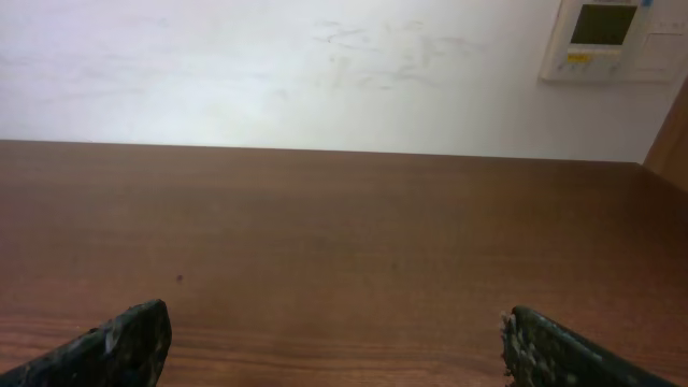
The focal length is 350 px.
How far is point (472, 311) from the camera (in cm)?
31.8
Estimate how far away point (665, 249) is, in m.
0.411
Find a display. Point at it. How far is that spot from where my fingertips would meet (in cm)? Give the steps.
Where the fingertips would meet: pixel (340, 321), depth ≈ 9.5 cm
Display: pixel (611, 39), depth ≈ 52.6 cm
Ahead = object depth − fingertip depth = 52.6 − 9.5 = 43.1 cm
Right of the fingertips ≈ 41.2 cm
Down from the fingertips ≈ -27.0 cm
Total distance = √(ahead² + right² + down²) = √(43.1² + 41.2² + (-27.0)²) = 65.5 cm
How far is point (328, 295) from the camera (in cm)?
32.7
